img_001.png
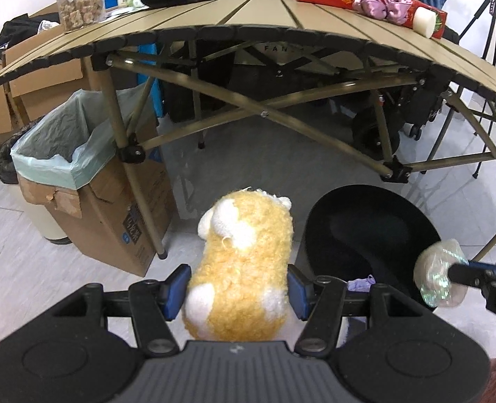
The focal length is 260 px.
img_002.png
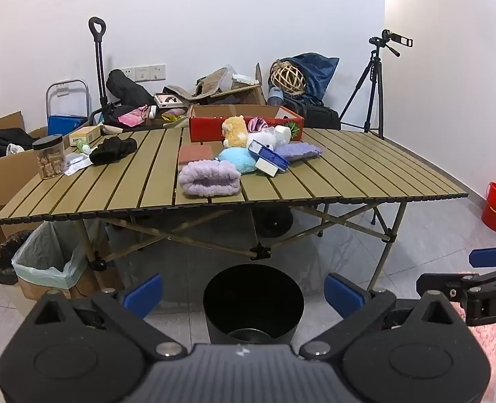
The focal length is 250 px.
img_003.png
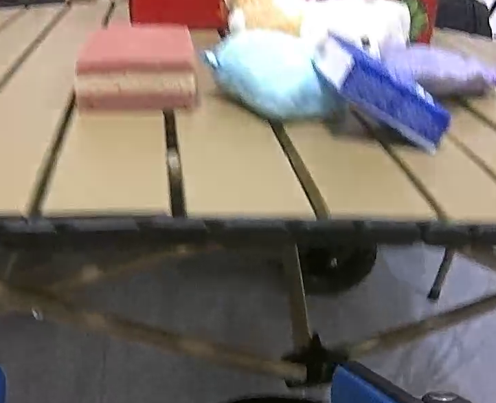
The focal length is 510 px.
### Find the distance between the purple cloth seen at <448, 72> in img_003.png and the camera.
approximately 345 mm

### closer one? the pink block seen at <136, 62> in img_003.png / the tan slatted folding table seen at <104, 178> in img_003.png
the tan slatted folding table

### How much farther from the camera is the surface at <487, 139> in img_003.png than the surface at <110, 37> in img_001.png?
166 mm

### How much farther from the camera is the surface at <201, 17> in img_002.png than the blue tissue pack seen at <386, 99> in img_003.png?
839 mm

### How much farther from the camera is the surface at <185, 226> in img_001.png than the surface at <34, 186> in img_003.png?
441 mm

